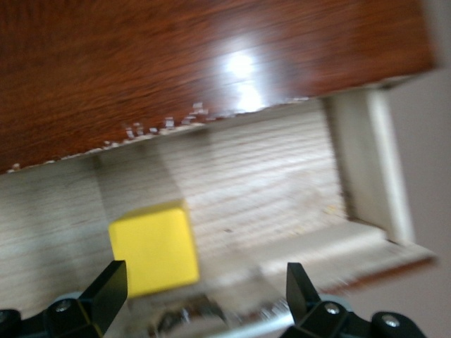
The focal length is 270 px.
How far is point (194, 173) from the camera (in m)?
0.224
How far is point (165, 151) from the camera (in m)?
0.221
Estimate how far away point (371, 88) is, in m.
0.188
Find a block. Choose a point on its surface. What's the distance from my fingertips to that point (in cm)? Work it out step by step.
Where the fingertips would meet: at (209, 269), depth ≈ 16.4 cm
Block: at (153, 248), depth ≈ 16.2 cm
Forward = object depth - fingertip depth = 16.2 - 16.4 = -0.2 cm
Right of the fingertips ≈ -3.3 cm
Down from the fingertips ≈ -1.3 cm
Straight-line distance = √(forward² + right² + down²) = √((-0.2)² + (-3.3)² + (-1.3)²) = 3.6 cm
